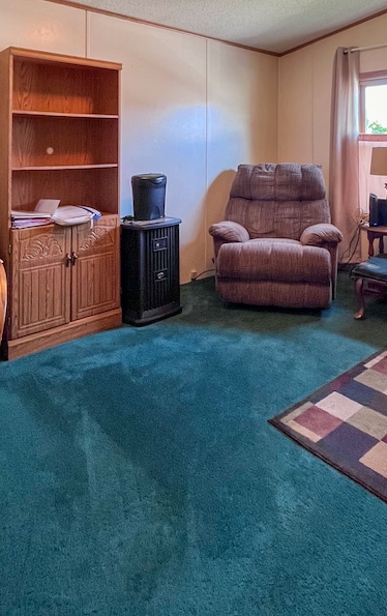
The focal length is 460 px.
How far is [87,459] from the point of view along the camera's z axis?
1.91 metres

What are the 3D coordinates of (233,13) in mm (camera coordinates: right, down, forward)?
(335, -2421, 3732)

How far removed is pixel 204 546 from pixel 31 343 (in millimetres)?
1883

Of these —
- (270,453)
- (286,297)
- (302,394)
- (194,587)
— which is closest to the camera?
(194,587)

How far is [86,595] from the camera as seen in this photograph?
132 cm

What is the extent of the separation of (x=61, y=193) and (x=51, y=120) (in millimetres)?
497

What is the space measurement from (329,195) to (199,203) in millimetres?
1316

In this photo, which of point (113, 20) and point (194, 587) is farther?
point (113, 20)

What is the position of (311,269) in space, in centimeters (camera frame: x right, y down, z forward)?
(89, -29, 335)

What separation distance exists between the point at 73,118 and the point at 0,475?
2558mm

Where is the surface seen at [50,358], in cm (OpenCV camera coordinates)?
(-85, 30, 286)

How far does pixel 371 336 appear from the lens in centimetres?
299

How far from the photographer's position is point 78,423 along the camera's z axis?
2150mm

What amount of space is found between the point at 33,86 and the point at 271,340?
2.34 metres

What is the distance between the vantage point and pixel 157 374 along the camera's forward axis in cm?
262

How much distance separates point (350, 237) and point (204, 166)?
1.59m

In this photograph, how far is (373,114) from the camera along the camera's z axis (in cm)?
421

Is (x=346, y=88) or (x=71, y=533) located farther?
(x=346, y=88)

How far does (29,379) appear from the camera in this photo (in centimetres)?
260

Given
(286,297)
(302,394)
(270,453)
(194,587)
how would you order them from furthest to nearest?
(286,297), (302,394), (270,453), (194,587)

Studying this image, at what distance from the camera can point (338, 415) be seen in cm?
210

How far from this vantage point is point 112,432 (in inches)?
81.9

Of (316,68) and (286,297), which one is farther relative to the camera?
(316,68)
